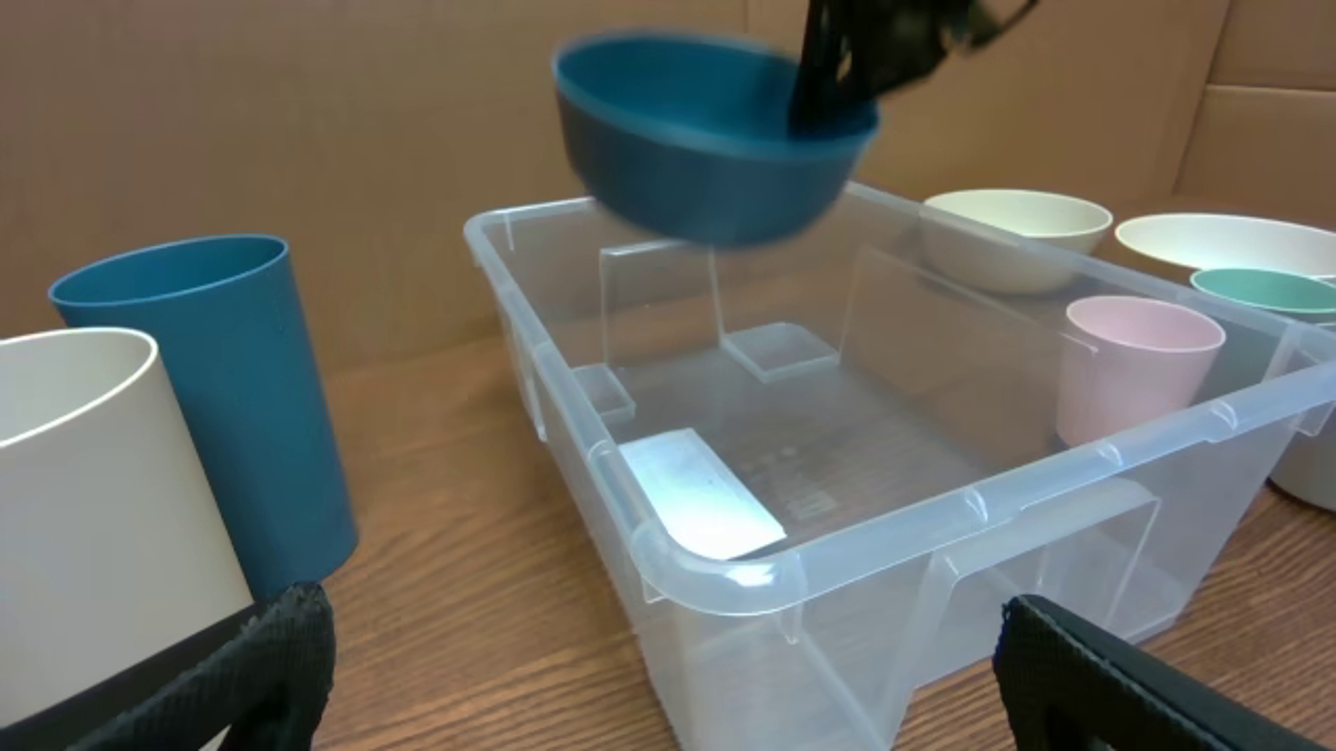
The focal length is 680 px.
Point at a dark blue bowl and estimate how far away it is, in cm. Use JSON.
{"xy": [683, 153], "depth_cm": 24.9}
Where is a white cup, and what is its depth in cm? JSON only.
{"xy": [122, 576], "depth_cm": 20.6}
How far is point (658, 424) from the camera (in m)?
0.464
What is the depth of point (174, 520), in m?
0.224
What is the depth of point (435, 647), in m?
0.311
